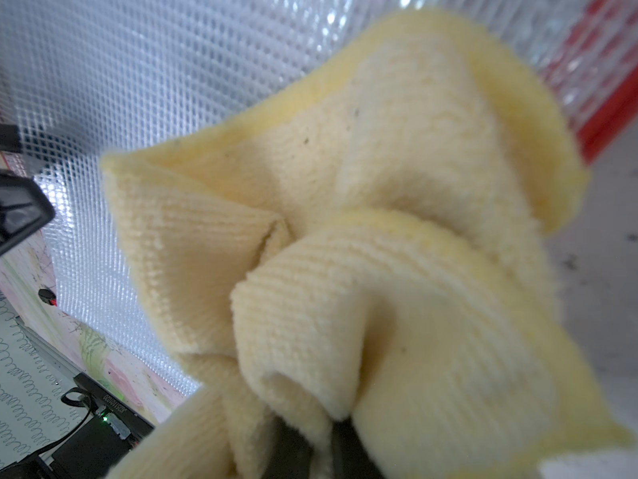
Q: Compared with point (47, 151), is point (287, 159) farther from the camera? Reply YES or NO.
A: NO
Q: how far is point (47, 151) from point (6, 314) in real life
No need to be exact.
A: about 54 cm
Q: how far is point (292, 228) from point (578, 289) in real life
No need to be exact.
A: about 7 cm
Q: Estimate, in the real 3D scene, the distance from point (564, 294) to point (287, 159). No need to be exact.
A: about 7 cm
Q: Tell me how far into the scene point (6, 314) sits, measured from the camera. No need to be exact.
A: about 46 cm
